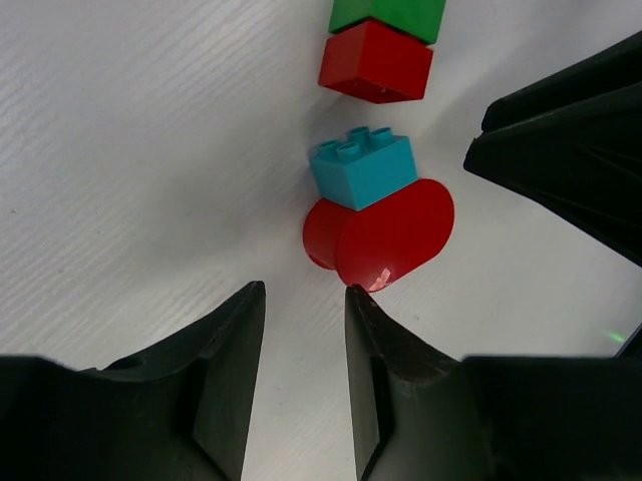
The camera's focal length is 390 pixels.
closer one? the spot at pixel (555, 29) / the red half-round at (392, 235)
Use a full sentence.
The nearer to the camera, of the spot at pixel (555, 29) and the red half-round at (392, 235), is the red half-round at (392, 235).
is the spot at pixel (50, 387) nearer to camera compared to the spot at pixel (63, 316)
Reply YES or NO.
YES
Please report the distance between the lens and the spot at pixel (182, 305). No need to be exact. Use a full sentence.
In this image, the depth of the spot at pixel (182, 305) is roughly 163mm.
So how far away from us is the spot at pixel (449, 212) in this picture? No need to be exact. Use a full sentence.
Measured from the camera, the spot at pixel (449, 212) is 175mm away.
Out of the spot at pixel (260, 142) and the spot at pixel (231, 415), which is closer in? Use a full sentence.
When the spot at pixel (260, 142) and the spot at pixel (231, 415) are compared by distance to the camera, the closer is the spot at pixel (231, 415).
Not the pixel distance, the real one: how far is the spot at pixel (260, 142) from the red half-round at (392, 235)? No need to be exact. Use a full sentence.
The actual distance between the spot at pixel (260, 142) and the red half-round at (392, 235) is close to 67mm.
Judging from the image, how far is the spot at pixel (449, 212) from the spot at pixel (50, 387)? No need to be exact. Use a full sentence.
The direct distance between the spot at pixel (449, 212) and the spot at pixel (50, 387) works out to 165mm.
